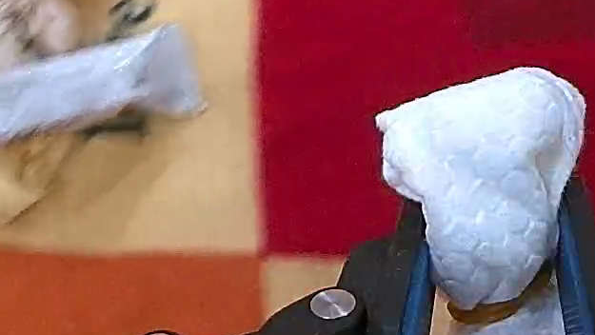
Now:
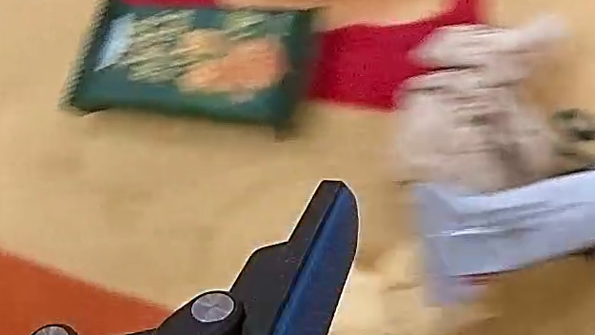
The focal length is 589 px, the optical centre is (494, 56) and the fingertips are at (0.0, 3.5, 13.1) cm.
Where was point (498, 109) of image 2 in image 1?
[20, 4]
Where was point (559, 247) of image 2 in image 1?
[50, 116]
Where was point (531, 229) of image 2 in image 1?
[22, 101]
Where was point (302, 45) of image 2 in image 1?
out of view
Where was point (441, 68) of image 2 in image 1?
out of view
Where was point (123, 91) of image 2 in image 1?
out of view
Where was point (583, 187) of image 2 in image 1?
[79, 58]
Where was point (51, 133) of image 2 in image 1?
out of view
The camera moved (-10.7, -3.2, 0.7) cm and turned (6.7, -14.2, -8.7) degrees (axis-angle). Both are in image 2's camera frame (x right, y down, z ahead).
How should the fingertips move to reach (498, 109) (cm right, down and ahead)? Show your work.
Match in image 1: (20, 4)
Lens distortion: too large to triangulate
Depth by eye ≈ 16.7 cm
Right of the camera = (x - centre x) · depth / focal length = (498 - 494) · 16.7 / 589 = 0.1 cm
Down from the camera = (y - centre y) · depth / focal length = (109 - 56) · 16.7 / 589 = 1.5 cm
From the fingertips = (right, down, depth) - fingertips = (0.1, 1.5, 16.7) - (0.0, 3.5, 13.1) = (0.1, -2.0, 3.6) cm
Would the fingertips close on that exact spot? no
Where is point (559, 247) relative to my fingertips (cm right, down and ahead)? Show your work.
Match in image 1: (50, 116)
Lens distortion: too large to triangulate
Depth by eye ≈ 14.7 cm
Right of the camera ≈ 1.7 cm
Down from the camera ≈ 5.0 cm
From the fingertips = (right, down, depth) - fingertips = (1.7, 5.0, 14.7) - (0.0, 3.5, 13.1) = (1.7, 1.5, 1.6) cm
Would the fingertips close on that exact spot? no
